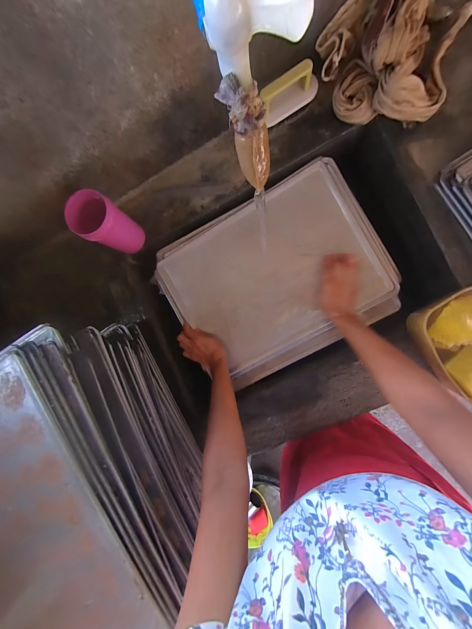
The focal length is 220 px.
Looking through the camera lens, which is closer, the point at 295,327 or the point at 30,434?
the point at 30,434

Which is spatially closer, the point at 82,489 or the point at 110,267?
the point at 82,489

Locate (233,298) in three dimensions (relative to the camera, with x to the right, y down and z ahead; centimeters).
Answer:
(-0.6, -4.0, 54.0)

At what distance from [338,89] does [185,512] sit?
0.839 metres

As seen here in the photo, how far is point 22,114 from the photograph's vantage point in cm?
32.4

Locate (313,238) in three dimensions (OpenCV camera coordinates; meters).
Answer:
(0.175, -0.171, 0.502)

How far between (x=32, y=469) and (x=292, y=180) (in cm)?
68.5

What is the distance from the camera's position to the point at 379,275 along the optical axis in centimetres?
49.2

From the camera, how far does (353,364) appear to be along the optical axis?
48.0 centimetres

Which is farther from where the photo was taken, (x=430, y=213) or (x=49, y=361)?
(x=430, y=213)

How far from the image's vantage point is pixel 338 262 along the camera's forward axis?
47.8 centimetres

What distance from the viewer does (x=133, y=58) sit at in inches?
12.80

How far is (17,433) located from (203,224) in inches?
19.98

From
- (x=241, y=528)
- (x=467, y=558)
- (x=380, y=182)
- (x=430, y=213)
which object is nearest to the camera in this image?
(x=467, y=558)

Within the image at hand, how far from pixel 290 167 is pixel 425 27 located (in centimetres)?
34.1

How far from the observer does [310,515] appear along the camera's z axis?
0.757ft

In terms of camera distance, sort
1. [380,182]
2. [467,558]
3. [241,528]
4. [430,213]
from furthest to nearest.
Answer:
1. [380,182]
2. [430,213]
3. [241,528]
4. [467,558]

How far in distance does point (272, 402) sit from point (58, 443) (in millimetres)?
388

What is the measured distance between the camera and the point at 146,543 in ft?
0.993

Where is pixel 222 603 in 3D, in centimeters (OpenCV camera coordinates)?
(-1.2, 26.9, 20.7)

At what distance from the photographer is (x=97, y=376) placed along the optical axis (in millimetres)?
335

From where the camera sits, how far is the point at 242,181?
0.513m

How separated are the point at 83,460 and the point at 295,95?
0.732 meters
